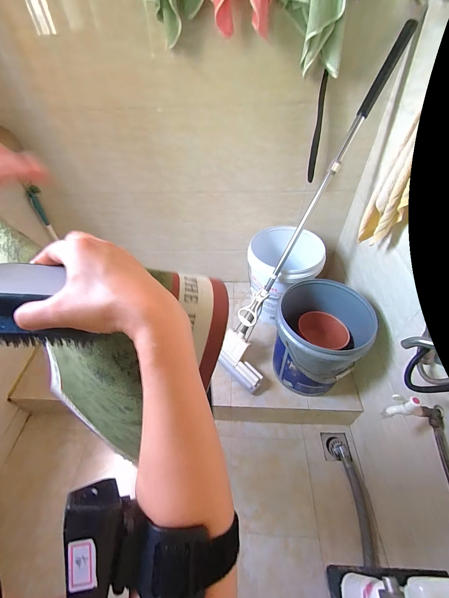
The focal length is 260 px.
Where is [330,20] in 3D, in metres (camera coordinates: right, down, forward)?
(0.269, -0.709, 0.658)

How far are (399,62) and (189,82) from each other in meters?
0.617

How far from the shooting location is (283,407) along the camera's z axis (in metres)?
0.987

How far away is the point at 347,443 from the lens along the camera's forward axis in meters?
1.023

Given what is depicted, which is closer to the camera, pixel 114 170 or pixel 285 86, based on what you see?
pixel 285 86

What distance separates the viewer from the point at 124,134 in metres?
0.940

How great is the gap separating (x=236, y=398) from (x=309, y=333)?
38.6 centimetres

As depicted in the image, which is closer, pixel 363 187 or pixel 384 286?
pixel 384 286

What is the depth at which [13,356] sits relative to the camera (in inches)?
43.43

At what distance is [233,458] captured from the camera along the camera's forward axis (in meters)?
1.021

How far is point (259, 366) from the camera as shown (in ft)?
3.646

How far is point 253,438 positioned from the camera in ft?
3.520

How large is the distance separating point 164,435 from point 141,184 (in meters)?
1.115

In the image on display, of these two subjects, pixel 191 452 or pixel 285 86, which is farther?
pixel 285 86

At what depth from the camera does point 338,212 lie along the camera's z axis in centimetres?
110.5

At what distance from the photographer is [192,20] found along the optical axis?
694 millimetres

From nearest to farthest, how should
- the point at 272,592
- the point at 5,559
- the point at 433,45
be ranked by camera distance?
1. the point at 433,45
2. the point at 272,592
3. the point at 5,559

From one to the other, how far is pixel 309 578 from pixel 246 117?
4.859 feet

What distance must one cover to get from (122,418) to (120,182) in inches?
39.09

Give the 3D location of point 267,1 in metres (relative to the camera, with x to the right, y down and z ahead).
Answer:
(0.110, -0.757, 0.659)

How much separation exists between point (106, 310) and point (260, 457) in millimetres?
1077

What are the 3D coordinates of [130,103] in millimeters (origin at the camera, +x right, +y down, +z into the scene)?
(-321, -666, 880)

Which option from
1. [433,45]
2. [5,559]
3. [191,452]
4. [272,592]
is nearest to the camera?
[191,452]
